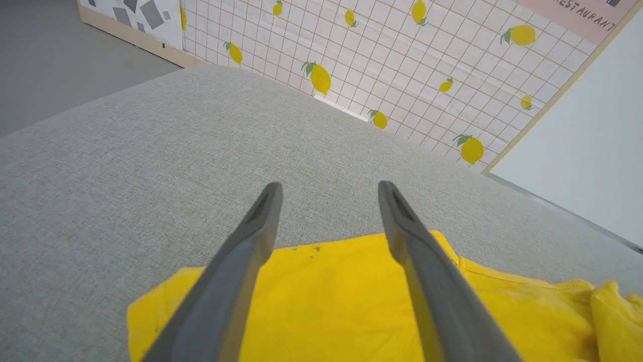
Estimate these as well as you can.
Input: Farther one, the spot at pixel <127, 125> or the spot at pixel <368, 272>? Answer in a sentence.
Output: Of the spot at pixel <127, 125> and the spot at pixel <368, 272>, the more distant from the viewpoint is the spot at pixel <127, 125>.
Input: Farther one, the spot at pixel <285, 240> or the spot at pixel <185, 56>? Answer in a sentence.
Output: Of the spot at pixel <285, 240> and the spot at pixel <185, 56>, the more distant from the viewpoint is the spot at pixel <185, 56>.
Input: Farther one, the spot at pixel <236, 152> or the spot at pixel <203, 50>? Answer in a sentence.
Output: Of the spot at pixel <236, 152> and the spot at pixel <203, 50>, the more distant from the viewpoint is the spot at pixel <203, 50>.
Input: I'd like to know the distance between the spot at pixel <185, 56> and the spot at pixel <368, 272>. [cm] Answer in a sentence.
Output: The direct distance between the spot at pixel <185, 56> and the spot at pixel <368, 272> works out to 113cm.
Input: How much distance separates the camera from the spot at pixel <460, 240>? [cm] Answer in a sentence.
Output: The camera's distance to the spot at pixel <460, 240> comes out to 24cm.
